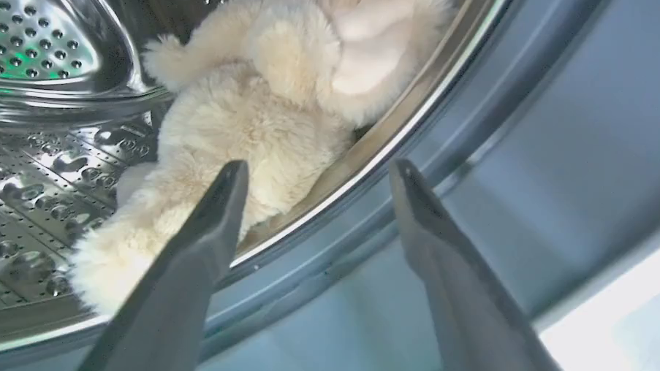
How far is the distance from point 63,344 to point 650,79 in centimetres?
23.7

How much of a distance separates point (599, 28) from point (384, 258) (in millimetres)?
125

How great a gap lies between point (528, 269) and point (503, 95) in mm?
72

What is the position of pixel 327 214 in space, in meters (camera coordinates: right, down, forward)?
(-0.002, 0.015, 0.193)

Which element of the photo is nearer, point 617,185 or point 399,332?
point 617,185

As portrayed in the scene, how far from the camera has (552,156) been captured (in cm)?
13.5

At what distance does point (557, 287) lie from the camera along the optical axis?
12.7cm

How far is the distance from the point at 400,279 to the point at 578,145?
88 mm

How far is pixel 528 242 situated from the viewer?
0.137 meters

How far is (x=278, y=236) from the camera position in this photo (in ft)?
0.619

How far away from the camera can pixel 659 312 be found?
0.190 metres

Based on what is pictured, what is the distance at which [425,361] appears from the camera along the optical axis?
0.470 ft

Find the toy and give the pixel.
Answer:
(257, 114)

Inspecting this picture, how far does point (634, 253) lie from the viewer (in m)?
0.113

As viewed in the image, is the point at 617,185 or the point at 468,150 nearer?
the point at 617,185

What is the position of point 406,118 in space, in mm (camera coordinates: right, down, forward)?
(38, -33, 175)

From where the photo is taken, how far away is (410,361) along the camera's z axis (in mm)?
145

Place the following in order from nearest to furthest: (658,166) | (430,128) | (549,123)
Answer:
(658,166)
(549,123)
(430,128)
